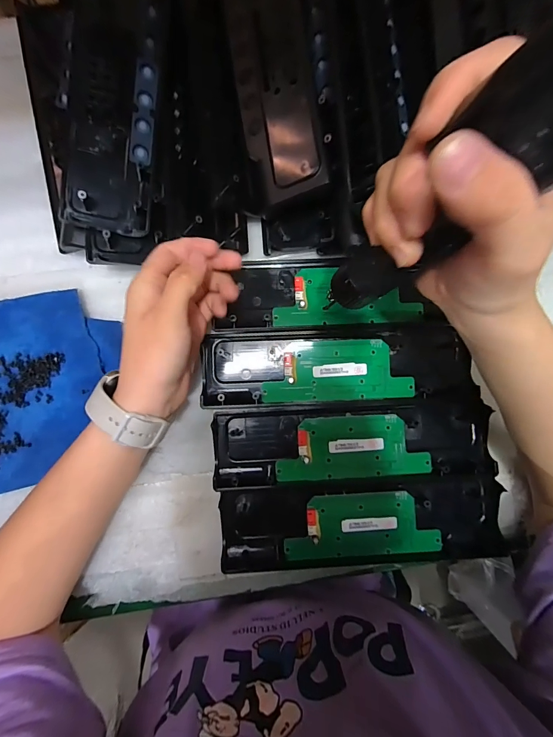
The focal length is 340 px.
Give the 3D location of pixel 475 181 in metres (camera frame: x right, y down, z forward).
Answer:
(0.064, -0.060, 0.110)

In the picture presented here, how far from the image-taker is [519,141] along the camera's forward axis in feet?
0.349

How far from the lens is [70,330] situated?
31.4cm

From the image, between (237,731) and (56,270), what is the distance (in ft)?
1.262

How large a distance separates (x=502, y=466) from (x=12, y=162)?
549 millimetres

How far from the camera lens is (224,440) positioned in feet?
1.032

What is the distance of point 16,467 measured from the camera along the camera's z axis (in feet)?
1.017

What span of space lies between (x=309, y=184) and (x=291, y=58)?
0.098 metres

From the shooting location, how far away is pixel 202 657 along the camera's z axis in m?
0.261

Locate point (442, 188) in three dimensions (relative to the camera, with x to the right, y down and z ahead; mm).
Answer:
(55, -60, 114)

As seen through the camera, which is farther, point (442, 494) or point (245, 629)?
point (442, 494)

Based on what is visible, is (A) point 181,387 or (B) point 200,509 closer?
(A) point 181,387

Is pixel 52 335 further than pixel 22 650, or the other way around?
pixel 52 335

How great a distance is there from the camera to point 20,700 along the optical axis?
215 millimetres

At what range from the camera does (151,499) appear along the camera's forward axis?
1.027ft

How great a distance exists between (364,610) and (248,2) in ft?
1.670

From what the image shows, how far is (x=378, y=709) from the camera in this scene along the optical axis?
20.4 cm

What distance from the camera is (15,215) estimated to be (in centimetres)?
33.4

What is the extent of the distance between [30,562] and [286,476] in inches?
7.70

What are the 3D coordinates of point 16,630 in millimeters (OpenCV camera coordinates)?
(-186, 188, 247)

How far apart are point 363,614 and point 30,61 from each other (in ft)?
1.925
